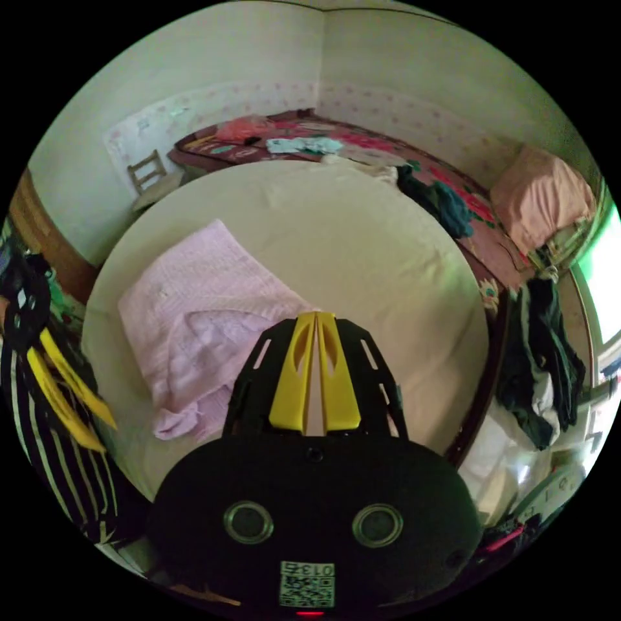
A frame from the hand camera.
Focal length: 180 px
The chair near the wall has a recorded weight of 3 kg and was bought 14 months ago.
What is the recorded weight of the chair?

The chair's recorded weight is 3 kg.

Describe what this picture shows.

A fisheye view from behind a black and yellow gripper shows a pink garment on a cream-covered surface, with a floral-covered bed, scattered clothes, a pillow and a chair in the room around it.

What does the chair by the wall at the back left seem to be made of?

Probably wood

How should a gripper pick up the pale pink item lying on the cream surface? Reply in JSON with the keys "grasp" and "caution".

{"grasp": "pinch a raised fold or edge of the fabric and lift slowly", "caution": "avoid snagging the fabric or catching the sheet beneath it"}

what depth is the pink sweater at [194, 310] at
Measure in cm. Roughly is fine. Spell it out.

twenty-five centimetres

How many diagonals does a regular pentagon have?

A regular pentagon has five diagonals.

